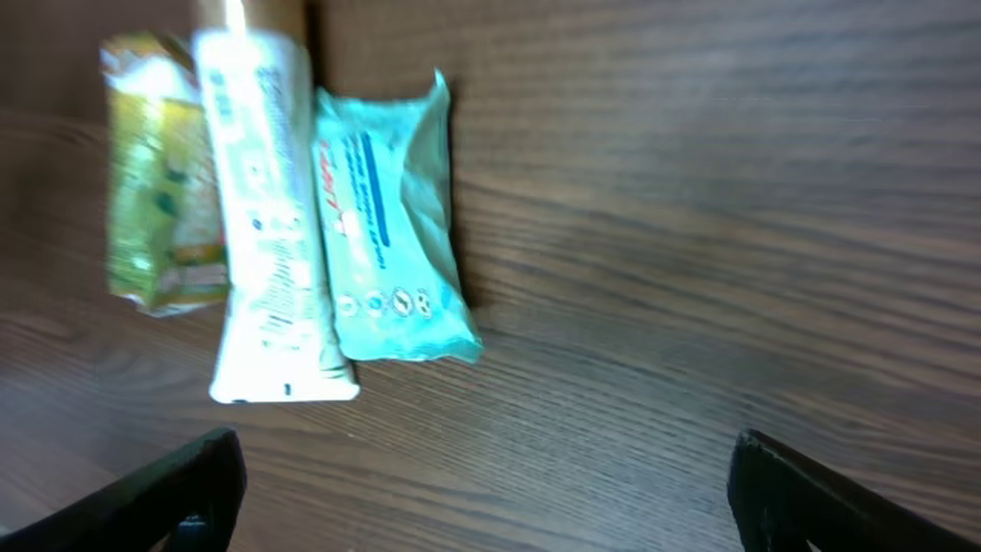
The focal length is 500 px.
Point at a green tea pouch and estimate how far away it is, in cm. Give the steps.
Pixel: (169, 267)
Endpoints: (160, 36), (169, 314)
Apparent span = √((169 - 160)² + (314 - 36)²) = 278 px
Physical span ≈ 13.9 cm
Distance = focal length × physical span / apparent span = 500 × 13.9 / 278 = 25.0 cm
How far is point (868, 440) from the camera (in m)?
0.186
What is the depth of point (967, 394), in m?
0.172
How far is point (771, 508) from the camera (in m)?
0.081
